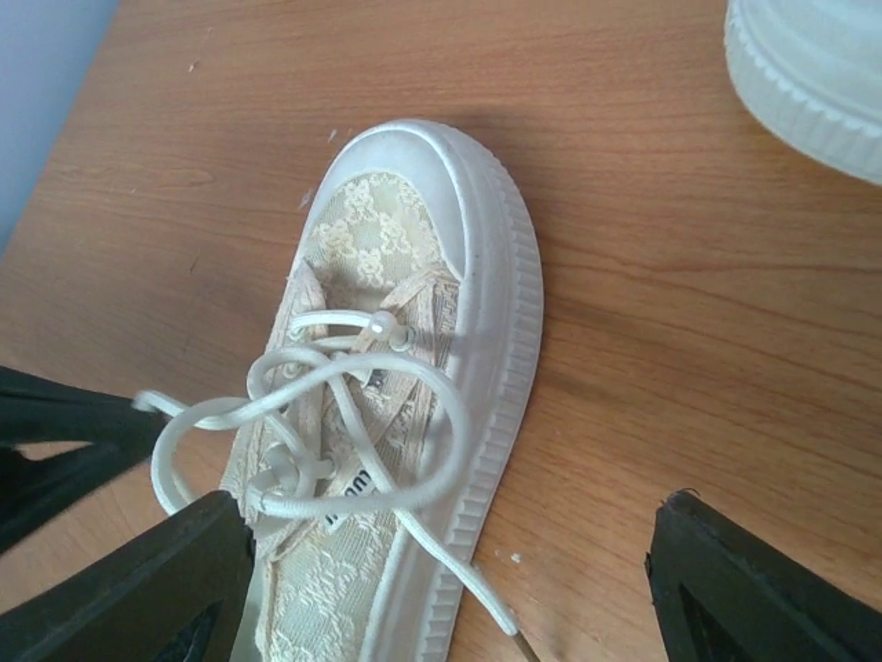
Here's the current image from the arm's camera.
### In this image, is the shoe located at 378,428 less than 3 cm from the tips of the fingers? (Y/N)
N

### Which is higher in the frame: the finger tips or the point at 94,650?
In the frame, the finger tips appear higher than the point at 94,650.

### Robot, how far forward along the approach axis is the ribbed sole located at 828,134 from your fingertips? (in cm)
About 8 cm along the axis.

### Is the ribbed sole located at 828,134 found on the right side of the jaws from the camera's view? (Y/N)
Y

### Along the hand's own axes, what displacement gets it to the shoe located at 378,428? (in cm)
Measured from the fingertips in the gripper's frame, the shoe located at 378,428 lies 2 cm to the left, 3 cm down and 7 cm forward.

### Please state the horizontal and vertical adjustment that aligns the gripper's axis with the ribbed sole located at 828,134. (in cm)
The gripper should go 10 cm to the right and 6 cm up.

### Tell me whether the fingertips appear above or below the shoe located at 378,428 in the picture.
In the picture, the fingertips are below the shoe located at 378,428.

